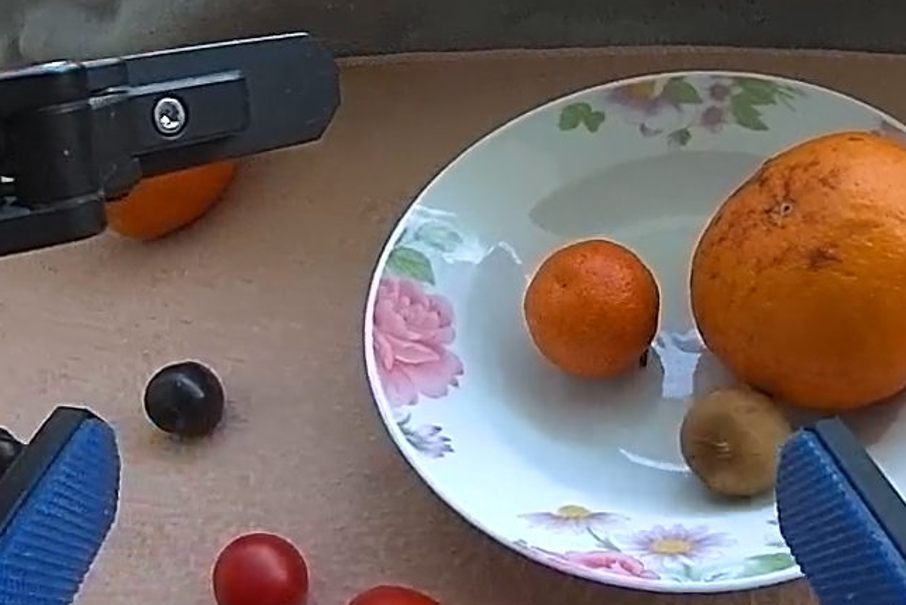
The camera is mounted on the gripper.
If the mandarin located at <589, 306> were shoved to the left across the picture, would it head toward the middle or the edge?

the middle

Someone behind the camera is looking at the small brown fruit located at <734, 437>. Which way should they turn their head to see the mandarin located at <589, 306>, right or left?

left

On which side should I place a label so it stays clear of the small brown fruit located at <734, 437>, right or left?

left

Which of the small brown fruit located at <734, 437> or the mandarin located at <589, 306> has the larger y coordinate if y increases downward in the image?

the small brown fruit

